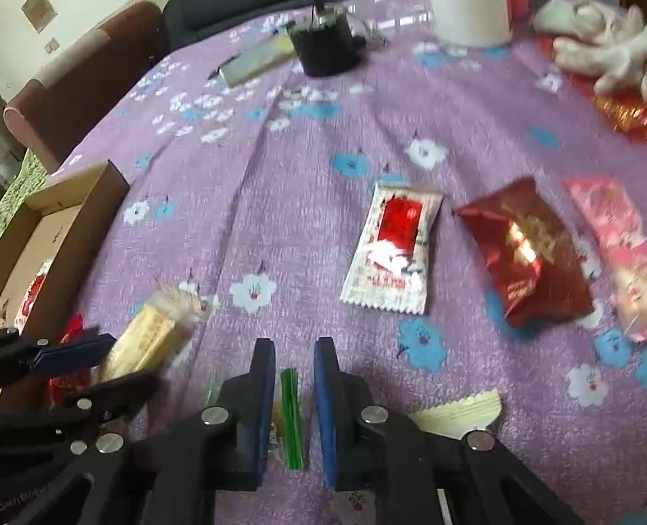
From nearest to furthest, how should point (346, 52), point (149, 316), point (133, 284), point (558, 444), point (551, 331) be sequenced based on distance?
point (558, 444), point (551, 331), point (149, 316), point (133, 284), point (346, 52)

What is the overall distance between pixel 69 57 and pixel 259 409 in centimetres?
161.6

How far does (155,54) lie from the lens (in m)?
1.317

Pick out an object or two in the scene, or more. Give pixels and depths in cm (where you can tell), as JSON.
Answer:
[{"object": "white-and-red sachet", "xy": [390, 251], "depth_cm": 16.0}, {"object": "flat packet", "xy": [255, 57], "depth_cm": 37.5}, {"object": "pink packet", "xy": [625, 256]}, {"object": "dark red foil packet", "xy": [524, 254], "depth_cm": 12.4}, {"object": "black cup", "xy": [325, 43], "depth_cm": 26.8}]

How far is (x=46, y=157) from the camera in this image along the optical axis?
1008 mm

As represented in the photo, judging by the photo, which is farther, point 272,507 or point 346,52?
point 346,52

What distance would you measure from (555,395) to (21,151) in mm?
3693

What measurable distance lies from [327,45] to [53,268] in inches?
11.73

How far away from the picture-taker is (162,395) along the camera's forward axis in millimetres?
156

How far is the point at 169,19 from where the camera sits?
1.195 m

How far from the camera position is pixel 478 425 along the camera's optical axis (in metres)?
0.100

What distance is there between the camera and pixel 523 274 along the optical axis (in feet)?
0.402

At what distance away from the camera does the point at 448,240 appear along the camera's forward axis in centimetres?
16.0

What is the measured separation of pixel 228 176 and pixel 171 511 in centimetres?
22.4

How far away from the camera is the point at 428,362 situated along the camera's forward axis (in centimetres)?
13.2

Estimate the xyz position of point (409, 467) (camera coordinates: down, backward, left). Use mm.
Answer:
(44, -63, -19)

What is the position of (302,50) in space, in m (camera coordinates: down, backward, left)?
(-0.200, -0.282, 0.017)

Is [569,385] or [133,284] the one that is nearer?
[569,385]
